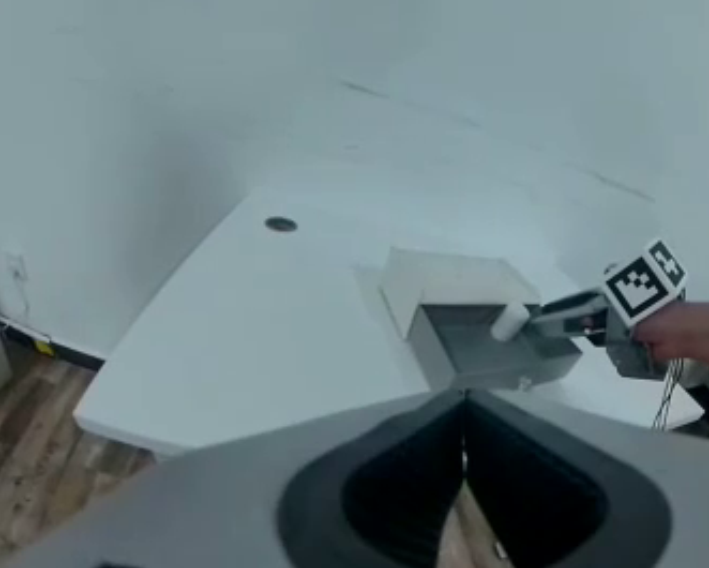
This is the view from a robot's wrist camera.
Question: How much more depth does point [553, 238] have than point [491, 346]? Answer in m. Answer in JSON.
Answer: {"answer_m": 0.358}

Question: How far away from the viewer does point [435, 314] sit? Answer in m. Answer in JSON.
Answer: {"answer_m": 0.442}

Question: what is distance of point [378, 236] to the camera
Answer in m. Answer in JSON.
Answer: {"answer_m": 0.721}

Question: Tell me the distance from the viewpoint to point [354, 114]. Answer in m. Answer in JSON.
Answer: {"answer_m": 0.651}

